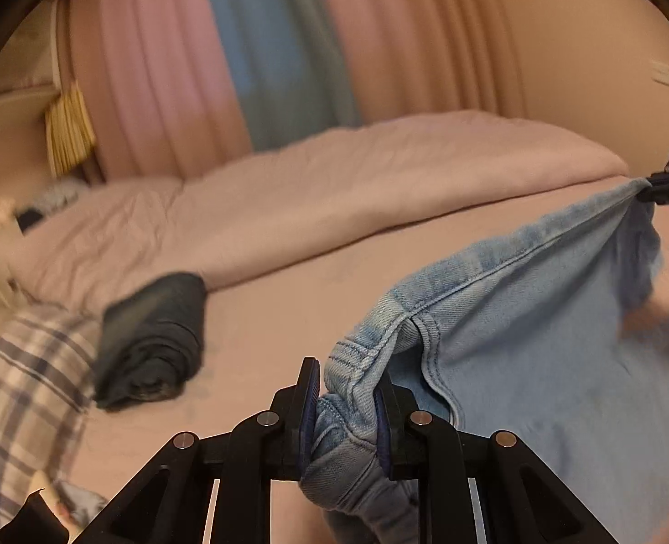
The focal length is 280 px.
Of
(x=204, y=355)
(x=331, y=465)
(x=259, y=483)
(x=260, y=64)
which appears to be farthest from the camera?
(x=260, y=64)

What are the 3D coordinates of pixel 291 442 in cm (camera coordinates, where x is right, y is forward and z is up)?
(-1.3, 7.2, -5.0)

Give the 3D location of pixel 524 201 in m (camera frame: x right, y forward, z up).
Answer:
(0.332, 0.406, 0.130)

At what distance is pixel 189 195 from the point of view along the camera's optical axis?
770 millimetres

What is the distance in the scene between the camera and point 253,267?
423 millimetres

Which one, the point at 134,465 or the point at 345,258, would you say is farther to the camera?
the point at 345,258

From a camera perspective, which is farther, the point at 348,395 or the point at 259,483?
the point at 348,395

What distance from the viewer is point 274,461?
0.065 meters

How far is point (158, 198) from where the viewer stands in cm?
72.0

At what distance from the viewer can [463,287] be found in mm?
131

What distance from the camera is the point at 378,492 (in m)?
0.086

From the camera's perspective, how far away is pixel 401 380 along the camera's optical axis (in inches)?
4.65

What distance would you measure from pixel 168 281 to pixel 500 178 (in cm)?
57.5

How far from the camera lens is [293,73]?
83.7 centimetres

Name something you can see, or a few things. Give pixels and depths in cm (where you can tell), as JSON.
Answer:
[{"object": "plaid cloth", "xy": [31, 390]}, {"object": "folded dark garment", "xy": [152, 336], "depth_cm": 25.6}, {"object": "bed", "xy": [278, 309], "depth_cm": 35.0}, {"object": "light blue jeans", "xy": [551, 345]}]

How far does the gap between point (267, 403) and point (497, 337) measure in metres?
0.205

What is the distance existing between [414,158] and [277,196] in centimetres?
28.3

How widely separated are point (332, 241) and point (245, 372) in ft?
0.767
